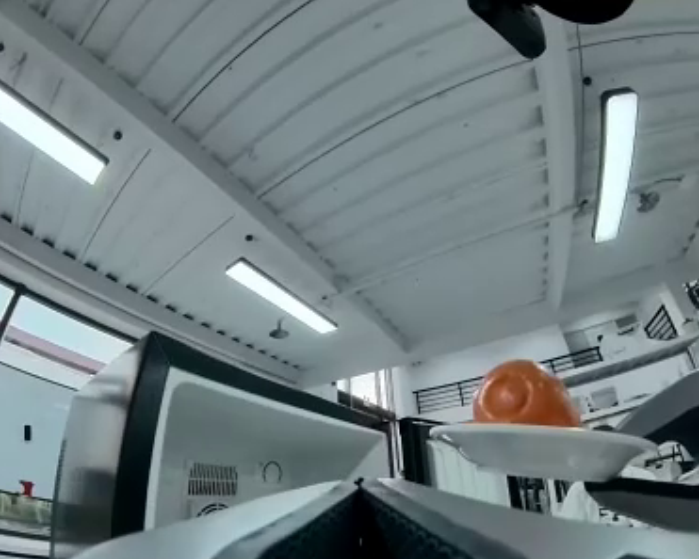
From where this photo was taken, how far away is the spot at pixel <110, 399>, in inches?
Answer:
Roughly 6.8 inches.
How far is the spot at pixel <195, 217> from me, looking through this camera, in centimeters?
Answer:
It's roughly 202.1 centimeters from the lens.
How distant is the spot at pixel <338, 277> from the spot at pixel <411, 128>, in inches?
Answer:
Around 55.0 inches, point to point.
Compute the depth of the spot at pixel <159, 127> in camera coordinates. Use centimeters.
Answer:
136.9 centimeters.
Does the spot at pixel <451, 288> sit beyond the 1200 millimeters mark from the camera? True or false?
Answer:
true
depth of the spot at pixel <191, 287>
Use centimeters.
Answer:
Around 265.1 centimeters.
